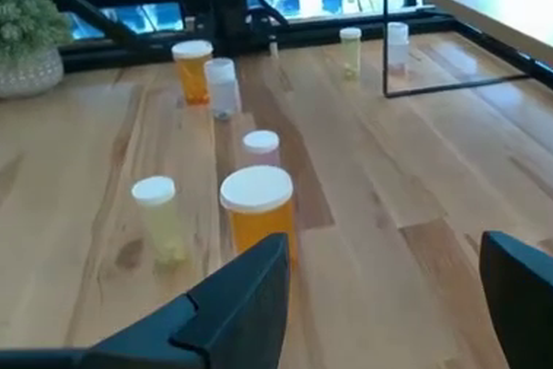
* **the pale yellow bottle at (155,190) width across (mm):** 23
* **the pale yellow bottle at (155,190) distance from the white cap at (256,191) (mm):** 69
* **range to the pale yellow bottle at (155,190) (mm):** 304
